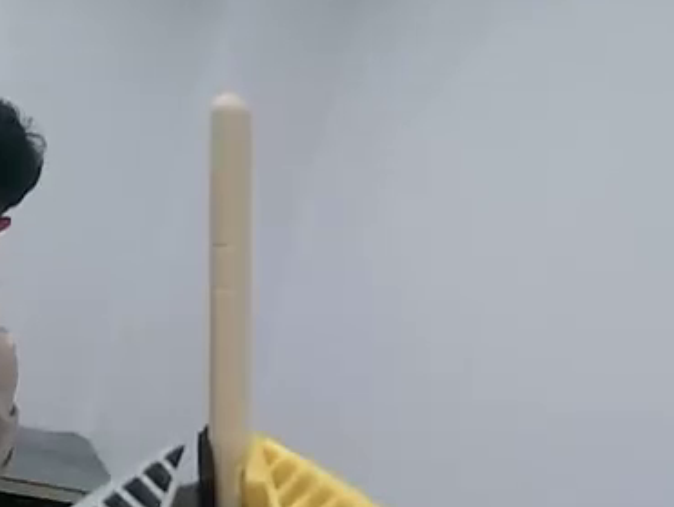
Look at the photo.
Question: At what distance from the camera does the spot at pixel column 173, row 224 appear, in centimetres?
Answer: 155.3 centimetres

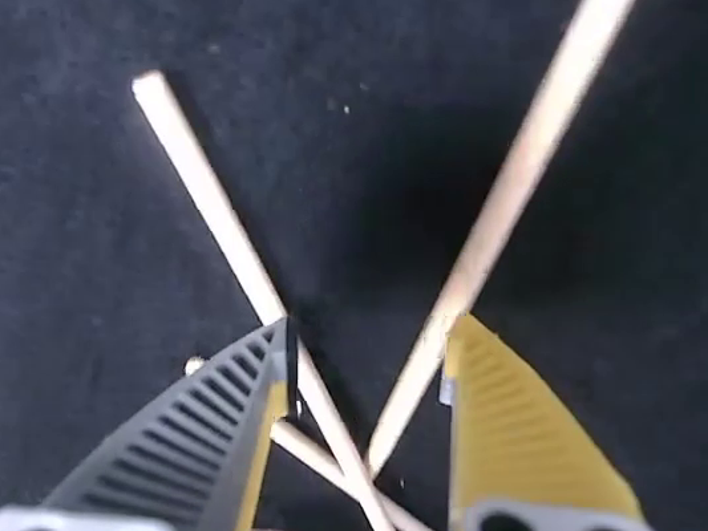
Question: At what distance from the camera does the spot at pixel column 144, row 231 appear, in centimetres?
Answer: 12.6 centimetres

